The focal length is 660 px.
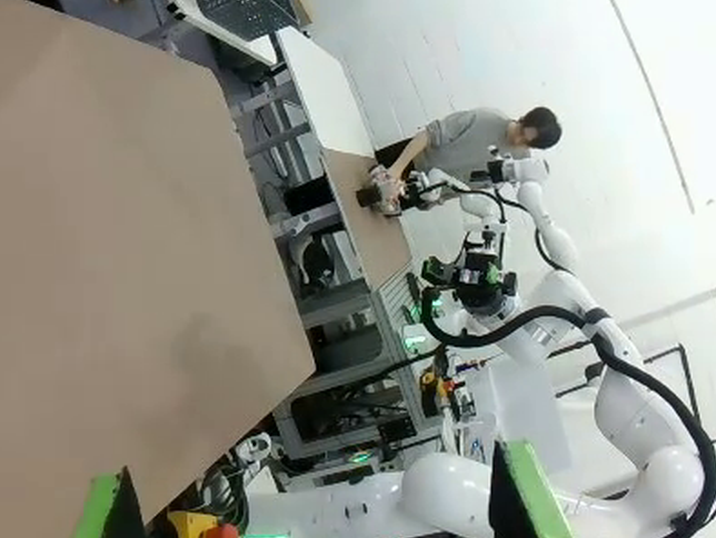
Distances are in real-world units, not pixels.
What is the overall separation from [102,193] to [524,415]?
237.5 cm

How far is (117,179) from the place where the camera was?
747mm

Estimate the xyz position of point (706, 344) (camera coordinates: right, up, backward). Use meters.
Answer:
(2.208, -0.470, -3.773)

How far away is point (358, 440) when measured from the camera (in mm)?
2714

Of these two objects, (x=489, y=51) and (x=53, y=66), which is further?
(x=489, y=51)

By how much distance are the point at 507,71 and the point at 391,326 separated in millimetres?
2091

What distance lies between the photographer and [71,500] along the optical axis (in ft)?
1.686

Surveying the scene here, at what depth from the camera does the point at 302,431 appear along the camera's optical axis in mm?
2893

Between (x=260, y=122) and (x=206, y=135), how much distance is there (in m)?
2.310

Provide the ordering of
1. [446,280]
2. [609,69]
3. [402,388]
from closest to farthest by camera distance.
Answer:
[446,280] → [402,388] → [609,69]

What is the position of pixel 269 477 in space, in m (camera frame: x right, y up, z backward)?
(-0.154, -0.376, -1.144)

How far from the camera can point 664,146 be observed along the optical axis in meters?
3.681

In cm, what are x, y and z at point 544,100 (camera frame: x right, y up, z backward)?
(114.5, 101.1, -383.4)

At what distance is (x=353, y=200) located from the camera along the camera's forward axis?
2.686 meters

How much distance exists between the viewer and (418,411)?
2.610 meters

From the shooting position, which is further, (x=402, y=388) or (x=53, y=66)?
(x=402, y=388)

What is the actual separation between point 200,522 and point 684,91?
381.4 cm

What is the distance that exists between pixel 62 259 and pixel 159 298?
6.65 inches

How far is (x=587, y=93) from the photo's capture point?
375.5 centimetres

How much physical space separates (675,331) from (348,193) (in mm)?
2452

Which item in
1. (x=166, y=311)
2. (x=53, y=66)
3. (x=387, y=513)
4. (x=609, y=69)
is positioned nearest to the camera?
(x=53, y=66)

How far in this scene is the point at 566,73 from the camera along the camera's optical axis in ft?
12.368
